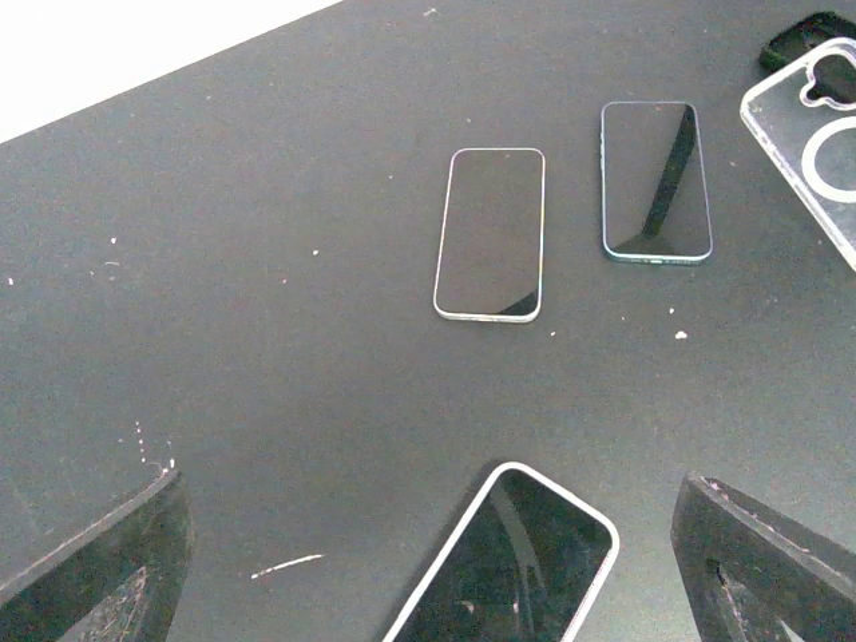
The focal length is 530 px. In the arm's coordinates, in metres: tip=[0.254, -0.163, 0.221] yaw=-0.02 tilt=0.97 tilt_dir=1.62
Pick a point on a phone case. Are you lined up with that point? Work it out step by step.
Phone case: pixel (792, 121)
Where the gripper would land if lowered vertically: (472, 581)
Gap right in the picture: about 0.233 m
Gap up in the picture: about 0.288 m
Picture right, in the arm's axes = (cos(yaw), sin(yaw)) = (cos(-0.02), sin(-0.02)) = (1.000, -0.020)
Picture up, in the arm's axes = (-sin(yaw), cos(yaw)) = (0.020, 1.000)
Move = gap right * picture right + gap up * picture up = 0.233 * (1.000, -0.020) + 0.288 * (0.020, 1.000) = (0.239, 0.283) m
Goal = tip + move = (0.254, -0.163) + (0.239, 0.283) = (0.493, 0.120) m
Length of the move = sqrt(0.239^2 + 0.283^2) = 0.370 m
Lined up (within 0.02 m)? 0.370 >= 0.02, so no
